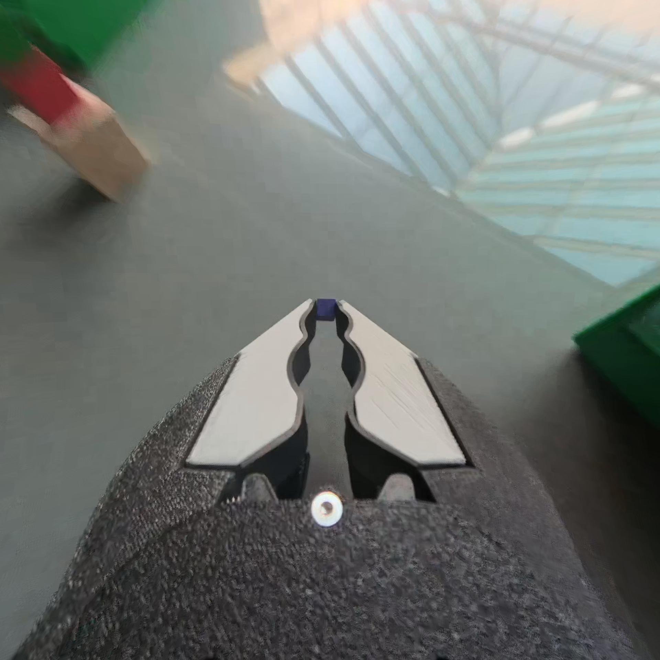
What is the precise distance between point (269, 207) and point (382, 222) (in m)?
0.094

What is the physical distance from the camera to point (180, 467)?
6.2cm

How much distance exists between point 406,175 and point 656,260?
0.178 meters

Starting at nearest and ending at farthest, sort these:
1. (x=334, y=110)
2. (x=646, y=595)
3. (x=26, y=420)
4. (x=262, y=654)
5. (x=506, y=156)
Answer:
(x=262, y=654) < (x=646, y=595) < (x=26, y=420) < (x=506, y=156) < (x=334, y=110)

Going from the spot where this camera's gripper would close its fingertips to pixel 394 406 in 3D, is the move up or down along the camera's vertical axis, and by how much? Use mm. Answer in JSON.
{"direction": "down", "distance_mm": 36}

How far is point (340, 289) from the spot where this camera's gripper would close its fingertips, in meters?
0.047

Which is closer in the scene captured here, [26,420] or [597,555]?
[597,555]

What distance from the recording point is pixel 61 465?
0.560 ft

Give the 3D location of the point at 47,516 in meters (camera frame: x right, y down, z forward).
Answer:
(-0.165, 0.109, 0.161)

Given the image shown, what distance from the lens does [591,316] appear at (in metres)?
0.173

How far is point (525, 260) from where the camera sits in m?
0.191

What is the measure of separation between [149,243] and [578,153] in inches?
13.84

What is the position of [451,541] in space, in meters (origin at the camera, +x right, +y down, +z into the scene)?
(0.021, 0.036, 0.047)

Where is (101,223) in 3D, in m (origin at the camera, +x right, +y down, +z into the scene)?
(-0.196, -0.091, 0.238)

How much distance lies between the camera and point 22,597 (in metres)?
0.148

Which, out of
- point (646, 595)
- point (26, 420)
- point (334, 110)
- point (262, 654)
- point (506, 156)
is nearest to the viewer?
point (262, 654)

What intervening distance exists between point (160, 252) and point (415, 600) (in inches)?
10.05

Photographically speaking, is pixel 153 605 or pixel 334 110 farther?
pixel 334 110

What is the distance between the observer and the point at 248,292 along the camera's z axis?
0.663ft

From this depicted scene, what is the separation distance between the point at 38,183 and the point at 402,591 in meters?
0.405

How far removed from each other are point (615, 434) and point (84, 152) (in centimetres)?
40.2

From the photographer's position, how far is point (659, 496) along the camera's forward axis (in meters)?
0.137

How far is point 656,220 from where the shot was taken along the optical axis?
0.192 meters

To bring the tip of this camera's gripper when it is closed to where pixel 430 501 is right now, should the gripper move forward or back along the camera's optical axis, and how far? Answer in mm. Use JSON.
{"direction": "back", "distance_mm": 94}

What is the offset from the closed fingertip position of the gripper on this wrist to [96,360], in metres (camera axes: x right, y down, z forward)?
(-0.164, 0.036, 0.041)

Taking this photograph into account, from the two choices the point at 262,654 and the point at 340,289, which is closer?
the point at 262,654

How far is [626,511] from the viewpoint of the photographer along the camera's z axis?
136 mm
